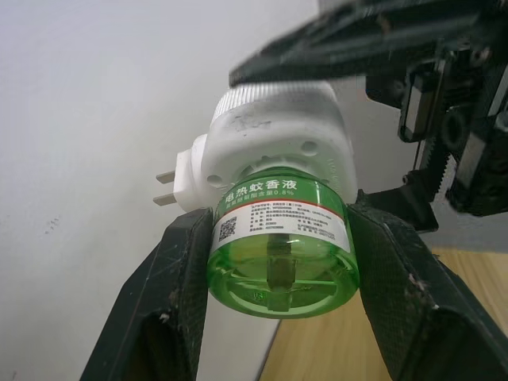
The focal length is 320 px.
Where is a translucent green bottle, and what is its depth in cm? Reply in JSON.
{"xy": [282, 261], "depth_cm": 7.2}
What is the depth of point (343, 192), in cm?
10.6
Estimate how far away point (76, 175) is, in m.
0.18
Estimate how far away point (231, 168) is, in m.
0.09
